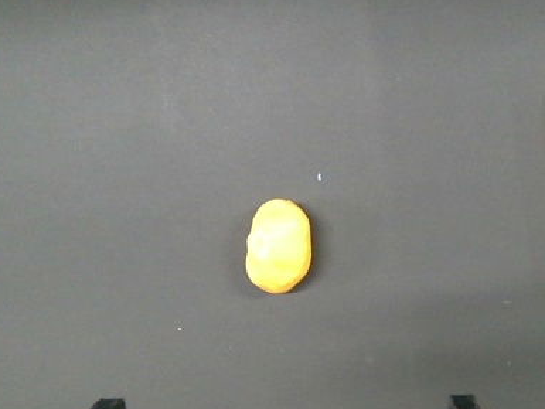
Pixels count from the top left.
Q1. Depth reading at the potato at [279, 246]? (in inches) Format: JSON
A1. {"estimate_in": 20.2}

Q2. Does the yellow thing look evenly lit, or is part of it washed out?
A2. Its middle looks overexposed.

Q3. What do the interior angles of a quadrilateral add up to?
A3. They add up to 360 degrees.

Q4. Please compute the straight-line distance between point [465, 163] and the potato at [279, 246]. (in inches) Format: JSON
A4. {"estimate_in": 8.2}

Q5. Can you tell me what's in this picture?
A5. A rounded, lumpy yellow object that looks like a potato lies on a plain dark grey surface, with two small black tips peeking in at the bottom edge.

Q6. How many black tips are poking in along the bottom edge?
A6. There are two black tips at the bottom edge.

